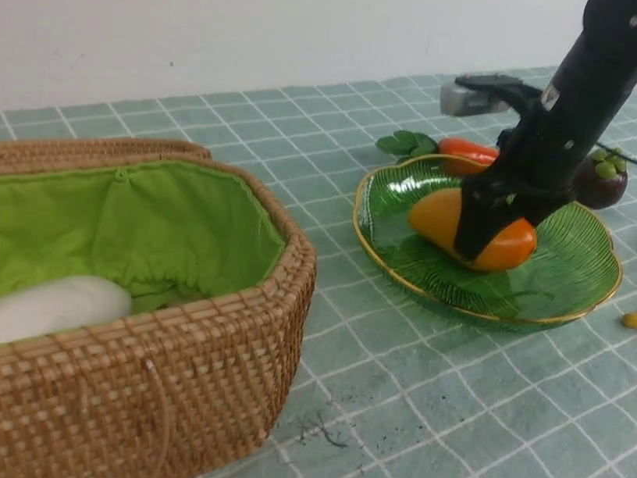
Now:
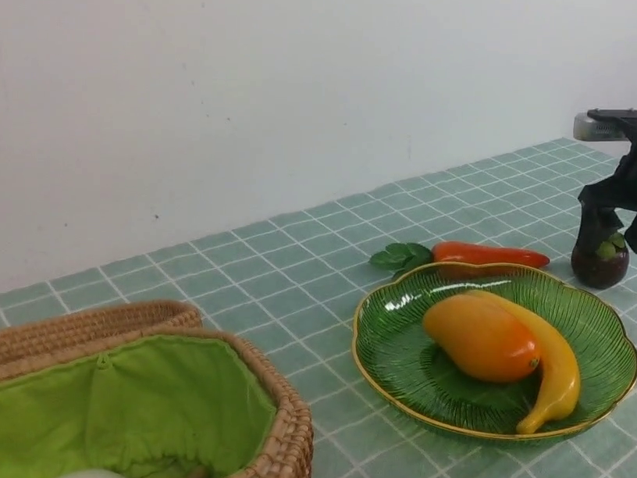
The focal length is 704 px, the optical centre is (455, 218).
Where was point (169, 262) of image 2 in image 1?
[178, 111]
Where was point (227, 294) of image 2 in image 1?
[234, 149]
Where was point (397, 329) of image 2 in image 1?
[395, 210]
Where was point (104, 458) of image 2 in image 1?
[108, 270]
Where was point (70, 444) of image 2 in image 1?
[78, 250]
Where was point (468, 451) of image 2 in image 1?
[450, 327]
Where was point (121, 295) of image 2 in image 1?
[129, 133]
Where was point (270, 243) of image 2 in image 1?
[279, 111]
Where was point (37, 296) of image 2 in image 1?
[46, 119]
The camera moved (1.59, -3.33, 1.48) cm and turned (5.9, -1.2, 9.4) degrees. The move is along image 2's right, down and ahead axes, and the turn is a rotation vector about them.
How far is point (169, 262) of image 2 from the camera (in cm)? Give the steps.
Same point in image 1: (178, 111)
Lens distortion: small
Corrected for the turn = (178, 111) rotated by (-5.9, 1.2, -9.4) degrees = (189, 229)
Parallax in y = 229 - 262 = -33 px
Pixels from centre = 229 - 218 = 11 px
Depth = (focal length × move down - pixels from centre × move ahead) / parallax = (704 × (-3.33) - 11 × 1.48) / (-33) = (-2344.32 - 16.28) / (-33) = -2360.6 / (-33) = 71.5 cm
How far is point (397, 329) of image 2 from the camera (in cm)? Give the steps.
Same point in image 1: (395, 210)
Lens distortion: small
Corrected for the turn = (395, 210) rotated by (-5.9, 1.2, -9.4) degrees = (415, 291)
Parallax in y = 291 - 329 = -38 px
Pixels from centre = 291 - 218 = 73 px
Depth = (focal length × move down - pixels from centre × move ahead) / parallax = (704 × (-3.33) - 73 × 1.48) / (-38) = (-2344.32 - 108.04) / (-38) = -2452.36 / (-38) = 64.5 cm
